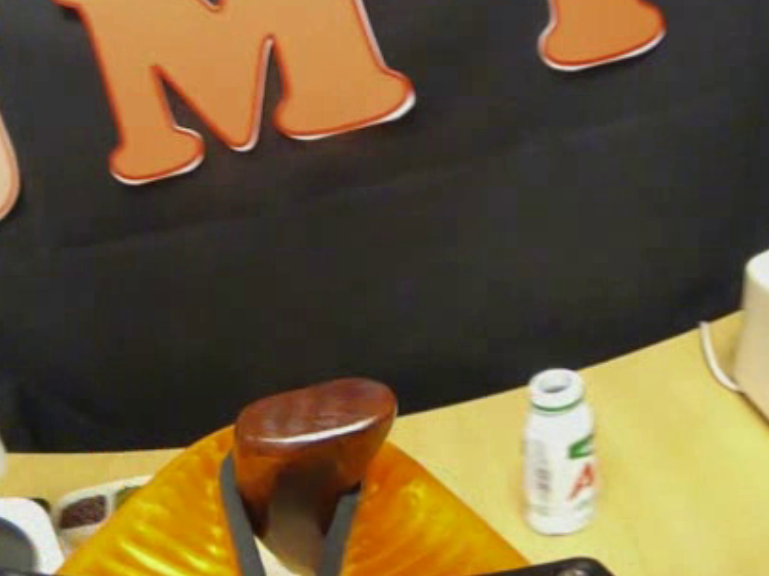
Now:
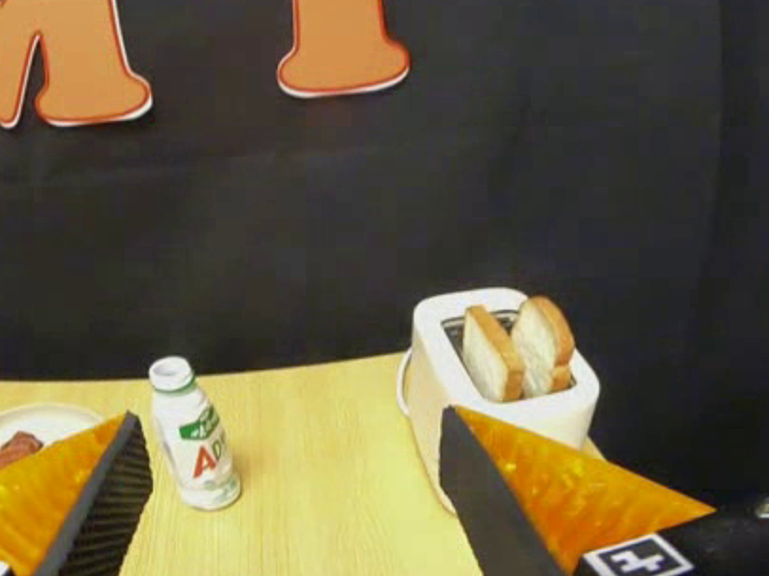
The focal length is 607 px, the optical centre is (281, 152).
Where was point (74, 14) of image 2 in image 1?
[311, 9]
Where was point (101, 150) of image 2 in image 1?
[349, 163]
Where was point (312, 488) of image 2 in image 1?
[673, 485]
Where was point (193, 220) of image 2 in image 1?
[472, 224]
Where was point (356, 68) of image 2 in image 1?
[615, 34]
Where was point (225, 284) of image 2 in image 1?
[509, 290]
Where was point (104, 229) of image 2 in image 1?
[371, 249]
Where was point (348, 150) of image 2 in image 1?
[622, 124]
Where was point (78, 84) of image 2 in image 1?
[325, 88]
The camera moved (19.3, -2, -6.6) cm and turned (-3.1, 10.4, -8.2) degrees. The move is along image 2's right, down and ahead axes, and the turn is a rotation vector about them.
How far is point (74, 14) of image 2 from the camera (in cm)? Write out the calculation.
Match in image 1: (311, 9)
Lens distortion: too large to triangulate
Depth by eye ≈ 69.1 cm
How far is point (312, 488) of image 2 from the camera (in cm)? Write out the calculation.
Match in image 1: (673, 485)
Lens distortion: too large to triangulate
Depth by eye ≈ 51.2 cm
